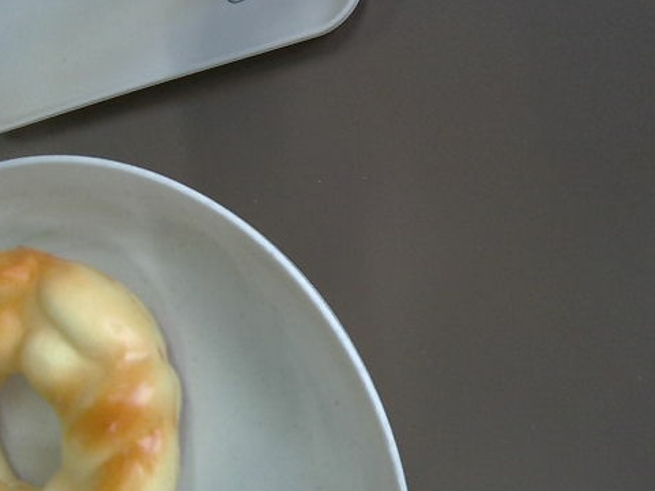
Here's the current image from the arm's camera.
- depth of the donut at (38, 405)
In centimeters, please. Roughly is fine. Reply in plain English.
- Maybe 19 cm.
- what is distance between the spot at pixel (298, 416) and the plate at (271, 405)
In centimeters, please. Roughly is fine. Reply in plain English.
- It's about 1 cm.
- The spot at pixel (366, 170) vs the plate at (271, 405): is the first one farther from the camera?
- yes
- From where the camera is, is the spot at pixel (294, 138) the more distant one compared to the spot at pixel (91, 227)?
- yes
- distance the donut at (38, 405) and the spot at pixel (255, 396)
In centimeters, please. Roughly is fine. Reply in plain English.
- 7 cm
- How far is the spot at pixel (354, 237) from me, looking through this camera in centimeters? Roughly is fine. Reply in plain English.
- Somewhere near 34 cm.
- Depth reading at the spot at pixel (255, 396) in centimeters? Roughly is fine. Reply in plain English.
- It's 18 cm away.
- What's the as-the-crow-flies distance from the spot at pixel (366, 170) to the spot at pixel (91, 227) in centimeters? Roughly is fine. Reply in plain English.
- It's about 18 cm.
